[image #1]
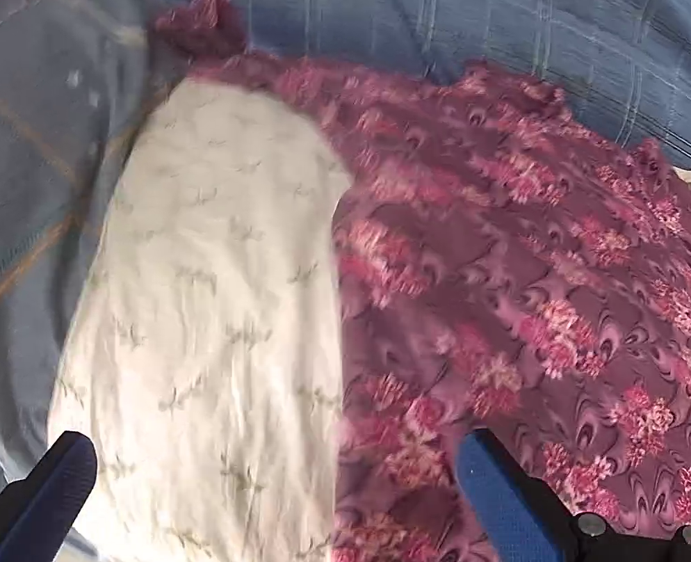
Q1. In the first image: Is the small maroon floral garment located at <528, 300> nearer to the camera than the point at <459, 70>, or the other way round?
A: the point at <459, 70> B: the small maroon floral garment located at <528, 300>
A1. B

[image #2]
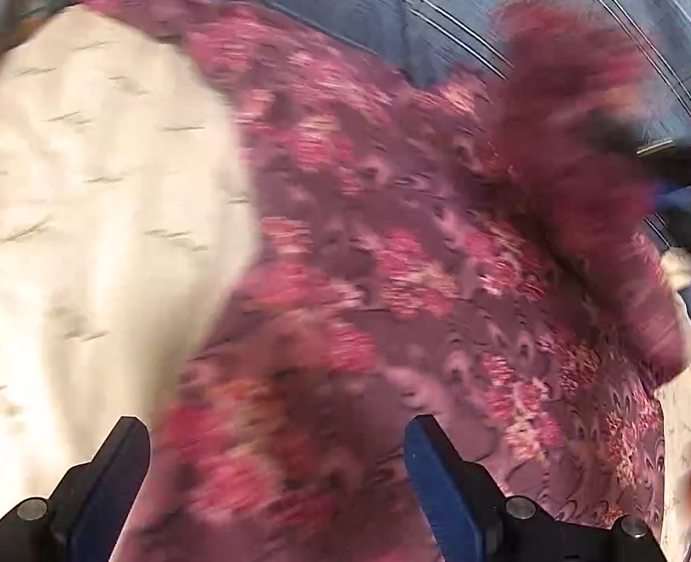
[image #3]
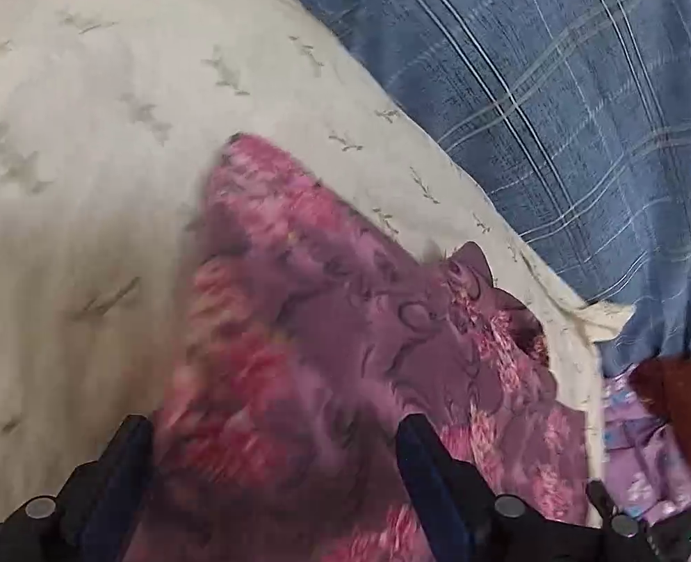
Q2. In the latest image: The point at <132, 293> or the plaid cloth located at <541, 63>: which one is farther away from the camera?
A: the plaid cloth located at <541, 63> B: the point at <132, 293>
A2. A

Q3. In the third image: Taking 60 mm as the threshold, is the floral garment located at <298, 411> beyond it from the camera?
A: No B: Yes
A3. B

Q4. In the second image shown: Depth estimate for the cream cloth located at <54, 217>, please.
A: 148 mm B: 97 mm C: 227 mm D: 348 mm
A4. A

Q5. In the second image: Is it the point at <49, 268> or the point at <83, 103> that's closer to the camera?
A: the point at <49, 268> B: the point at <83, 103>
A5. A

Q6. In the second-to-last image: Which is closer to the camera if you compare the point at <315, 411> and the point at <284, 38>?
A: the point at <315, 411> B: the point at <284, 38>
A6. A

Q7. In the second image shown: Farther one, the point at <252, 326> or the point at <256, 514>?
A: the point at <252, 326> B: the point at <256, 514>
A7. A

